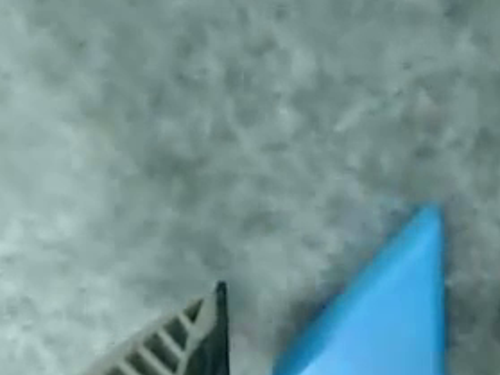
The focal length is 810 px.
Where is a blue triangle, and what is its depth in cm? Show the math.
Location: (379, 359)
Opposite edges: (274, 364), (444, 360)
Size in pixels = √((444 − 274)² + (364 − 360)²) = 170 px
True size ≈ 2.5 cm
Distance = focal length × true size ÷ size in pixels = 810 × 2.5 ÷ 170 = 11.9 cm
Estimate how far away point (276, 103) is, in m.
0.106
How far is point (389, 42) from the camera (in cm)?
10.3
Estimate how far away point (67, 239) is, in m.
0.112
